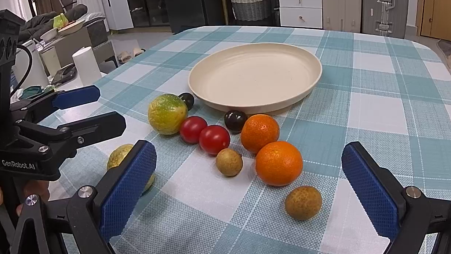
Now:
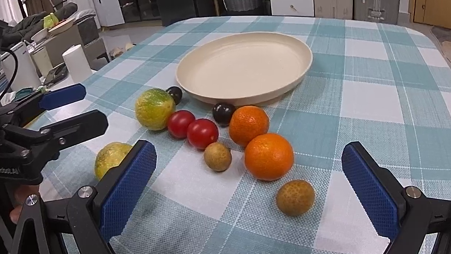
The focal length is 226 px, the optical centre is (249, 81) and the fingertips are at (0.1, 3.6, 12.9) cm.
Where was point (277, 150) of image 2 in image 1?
[287, 157]
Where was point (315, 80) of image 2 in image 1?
[324, 92]
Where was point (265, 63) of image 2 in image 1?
[276, 74]
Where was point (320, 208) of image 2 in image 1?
[327, 213]
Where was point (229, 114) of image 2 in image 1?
[241, 122]
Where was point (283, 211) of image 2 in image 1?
[291, 215]
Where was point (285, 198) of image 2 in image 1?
[294, 203]
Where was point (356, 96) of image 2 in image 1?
[363, 108]
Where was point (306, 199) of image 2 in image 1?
[314, 204]
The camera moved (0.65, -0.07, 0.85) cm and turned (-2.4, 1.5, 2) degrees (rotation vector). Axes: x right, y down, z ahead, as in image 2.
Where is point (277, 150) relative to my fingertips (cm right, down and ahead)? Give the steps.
In image 1: (287, 157)
Lens distortion: small
Without the rotation = (287, 157) rotated by (2.4, -1.5, -2) degrees = (283, 145)
Parallax in x = 283 - 277 = 6 px, too small to triangulate
Estimated depth ~ 17.1 cm
Right of the camera ~ 2.2 cm
Down from the camera ~ 5.4 cm
Offset = (right, down, depth) - fingertips = (2.2, 5.4, 17.1) - (0.1, 3.6, 12.9) = (2.1, 1.8, 4.2) cm
Is that point where the fingertips would close? no
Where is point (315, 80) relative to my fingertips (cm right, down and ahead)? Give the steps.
In image 1: (324, 92)
Lens distortion: small
Without the rotation = (324, 92) rotated by (2.4, -1.5, -2) degrees = (318, 80)
Parallax in x = 318 - 315 = 3 px, too small to triangulate
Estimated depth ~ 29.7 cm
Right of the camera ~ 9.0 cm
Down from the camera ~ -0.2 cm
Offset = (right, down, depth) - fingertips = (9.0, -0.2, 29.7) - (0.1, 3.6, 12.9) = (8.9, -3.8, 16.8) cm
Is that point where the fingertips would close? no
